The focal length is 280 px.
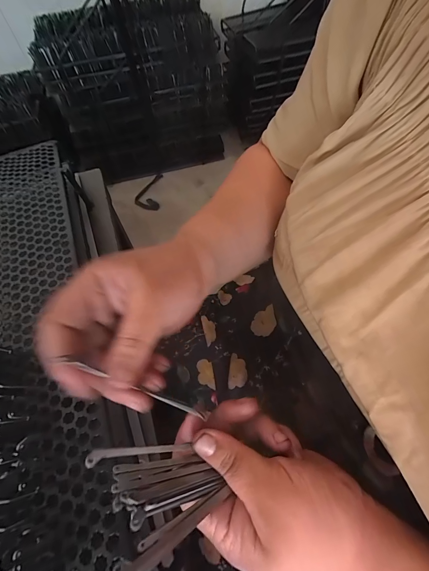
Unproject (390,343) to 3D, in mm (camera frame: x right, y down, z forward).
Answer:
(108, 35, 174)

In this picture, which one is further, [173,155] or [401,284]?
[173,155]

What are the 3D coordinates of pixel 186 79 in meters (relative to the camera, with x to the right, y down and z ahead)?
(-0.100, -0.731, 1.001)

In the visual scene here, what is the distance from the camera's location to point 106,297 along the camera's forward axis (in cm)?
17.9

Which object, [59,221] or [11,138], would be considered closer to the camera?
[59,221]

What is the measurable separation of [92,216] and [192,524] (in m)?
0.409

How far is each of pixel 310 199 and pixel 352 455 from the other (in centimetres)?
19.1

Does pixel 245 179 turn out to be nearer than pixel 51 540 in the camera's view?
No

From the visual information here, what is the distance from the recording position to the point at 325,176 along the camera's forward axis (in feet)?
0.694

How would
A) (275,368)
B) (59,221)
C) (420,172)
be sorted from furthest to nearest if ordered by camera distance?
(59,221), (275,368), (420,172)

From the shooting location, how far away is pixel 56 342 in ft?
0.515

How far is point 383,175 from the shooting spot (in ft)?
0.567

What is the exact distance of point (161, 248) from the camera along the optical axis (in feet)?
0.686

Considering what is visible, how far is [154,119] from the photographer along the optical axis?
1060 mm

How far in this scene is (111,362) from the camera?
0.161m

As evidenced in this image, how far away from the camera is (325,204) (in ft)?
0.670

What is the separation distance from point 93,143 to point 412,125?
116.2 centimetres

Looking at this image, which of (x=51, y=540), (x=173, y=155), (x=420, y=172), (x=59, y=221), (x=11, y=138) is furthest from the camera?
(x=173, y=155)

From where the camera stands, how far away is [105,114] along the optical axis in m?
0.994

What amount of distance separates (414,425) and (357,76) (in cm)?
21.7

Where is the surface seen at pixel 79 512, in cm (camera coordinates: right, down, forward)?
(-8.8, 14.9, 18.5)

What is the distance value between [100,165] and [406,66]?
3.878 feet

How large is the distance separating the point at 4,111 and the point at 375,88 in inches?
43.85
